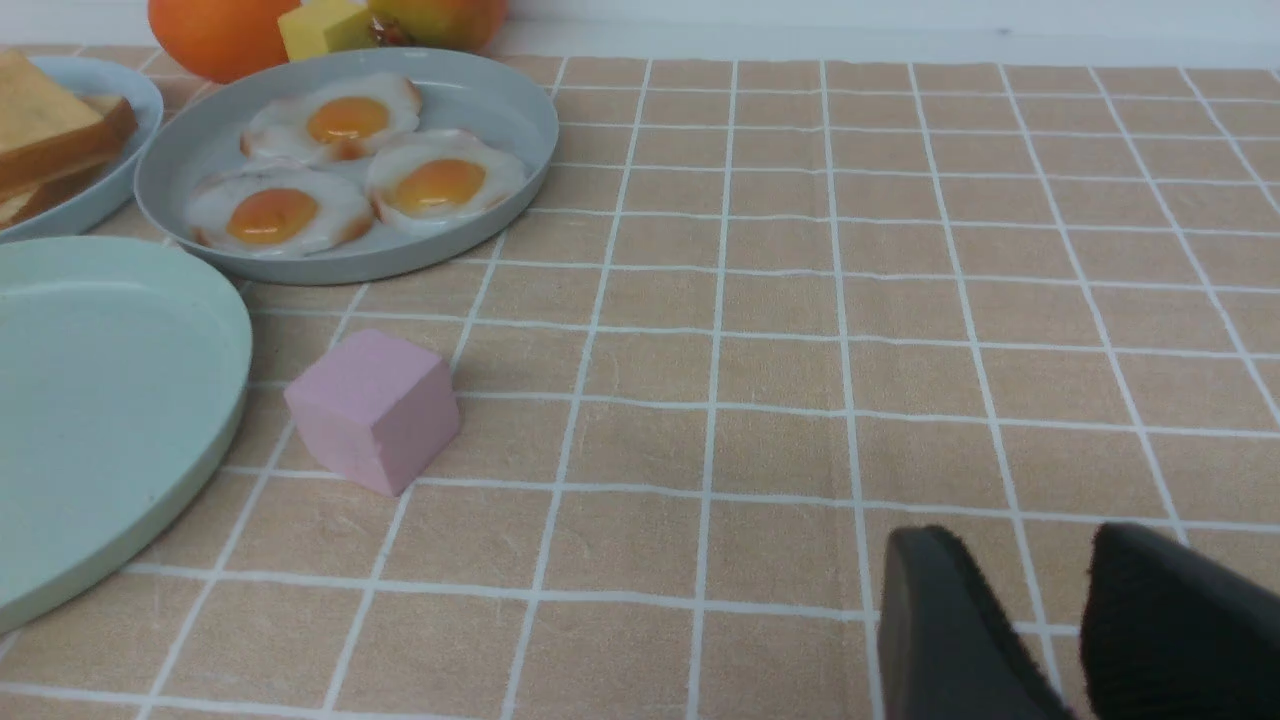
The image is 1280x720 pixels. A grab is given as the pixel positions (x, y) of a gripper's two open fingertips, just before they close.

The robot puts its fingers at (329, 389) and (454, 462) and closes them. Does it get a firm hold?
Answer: Yes

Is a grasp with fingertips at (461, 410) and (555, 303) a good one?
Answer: No

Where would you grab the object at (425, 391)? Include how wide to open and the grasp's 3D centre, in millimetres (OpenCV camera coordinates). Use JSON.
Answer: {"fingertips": [[261, 497], [514, 399]], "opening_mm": 83, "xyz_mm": [-86, 23, 293]}

